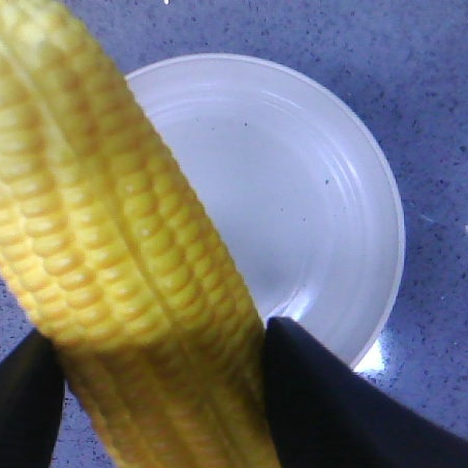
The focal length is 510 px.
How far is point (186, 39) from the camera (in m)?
0.312
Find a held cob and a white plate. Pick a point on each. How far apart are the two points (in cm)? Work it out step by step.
Held cob: pixel (82, 208), depth ≈ 9.1 cm
White plate: pixel (309, 208), depth ≈ 28.4 cm
Difference in the image plane ≈ 9.5 cm
Depth difference = 28.4 − 9.1 = 19.3 cm
Total distance = √(difference in the image plane² + depth difference²) = √(9.5² + 19.3²) = 21.5 cm
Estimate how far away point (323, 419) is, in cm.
8.4
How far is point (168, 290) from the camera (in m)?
0.099
